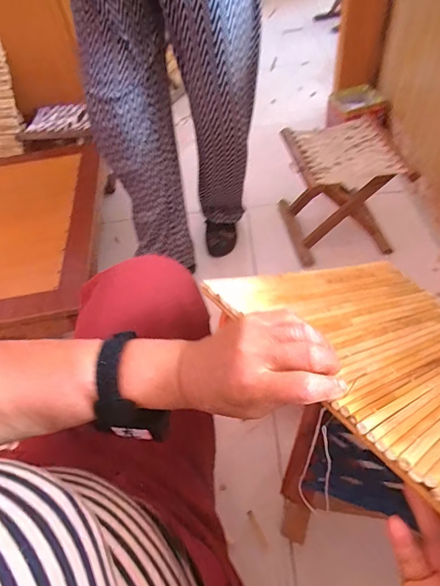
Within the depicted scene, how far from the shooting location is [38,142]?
1238 millimetres

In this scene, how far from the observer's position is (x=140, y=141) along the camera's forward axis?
2.578 feet

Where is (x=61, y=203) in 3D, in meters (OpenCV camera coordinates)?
(-0.402, -0.226, 0.975)

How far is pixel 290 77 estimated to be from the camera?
1741mm

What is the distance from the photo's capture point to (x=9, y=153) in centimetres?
126.6

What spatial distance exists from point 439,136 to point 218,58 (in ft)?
2.278

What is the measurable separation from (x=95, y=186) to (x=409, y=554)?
0.990 meters

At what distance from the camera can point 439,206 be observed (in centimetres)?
106.2

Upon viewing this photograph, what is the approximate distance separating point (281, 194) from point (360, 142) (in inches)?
12.61

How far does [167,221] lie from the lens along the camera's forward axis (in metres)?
0.916

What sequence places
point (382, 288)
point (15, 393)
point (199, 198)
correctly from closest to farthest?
point (15, 393)
point (382, 288)
point (199, 198)

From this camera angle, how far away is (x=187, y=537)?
14.69 inches

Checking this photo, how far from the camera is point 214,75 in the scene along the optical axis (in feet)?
2.259

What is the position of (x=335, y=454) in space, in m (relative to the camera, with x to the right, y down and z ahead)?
(0.144, 0.202, 0.482)

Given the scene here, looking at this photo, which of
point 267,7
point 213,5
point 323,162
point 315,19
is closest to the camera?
point 213,5

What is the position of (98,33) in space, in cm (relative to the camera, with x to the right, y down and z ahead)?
(-21.1, -45.0, 66.7)

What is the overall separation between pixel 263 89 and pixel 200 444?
150.4 cm

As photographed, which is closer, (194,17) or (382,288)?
(382,288)

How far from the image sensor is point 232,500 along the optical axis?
0.685 meters

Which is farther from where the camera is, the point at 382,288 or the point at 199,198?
the point at 199,198

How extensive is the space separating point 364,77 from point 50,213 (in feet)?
3.852

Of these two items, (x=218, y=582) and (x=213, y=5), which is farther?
(x=213, y=5)

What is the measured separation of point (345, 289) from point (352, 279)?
0.045 m
